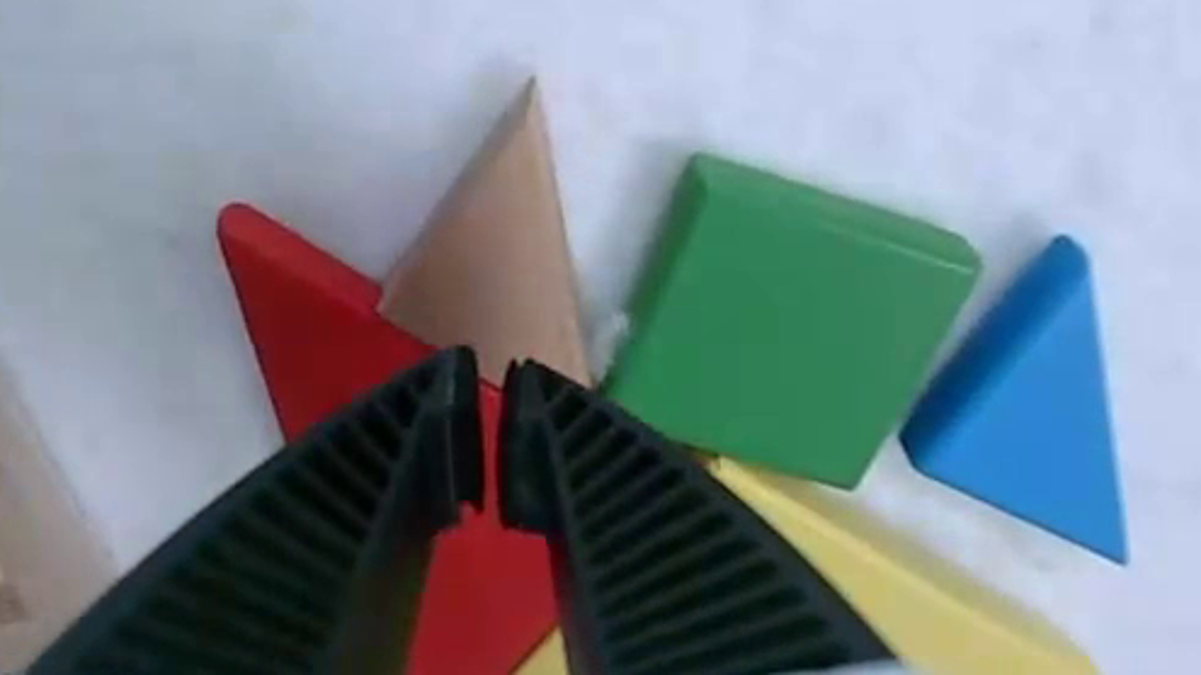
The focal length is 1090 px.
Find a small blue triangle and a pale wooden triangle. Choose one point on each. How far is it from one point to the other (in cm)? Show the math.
Small blue triangle: at (1027, 411), depth ≈ 13.6 cm
Pale wooden triangle: at (496, 241), depth ≈ 13.1 cm
Gap in the image plane ≈ 6.9 cm
Depth gap = 13.6 - 13.1 = 0.5 cm
Total distance = √(gap in the image plane² + depth gap²) = √(6.9² + 0.5²) = 6.9 cm
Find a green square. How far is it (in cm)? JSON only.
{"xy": [784, 312], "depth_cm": 13.0}
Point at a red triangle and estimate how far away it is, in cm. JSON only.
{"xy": [309, 336], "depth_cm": 13.9}
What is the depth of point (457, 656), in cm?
16.5
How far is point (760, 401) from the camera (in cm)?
13.6
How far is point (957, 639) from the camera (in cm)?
15.2
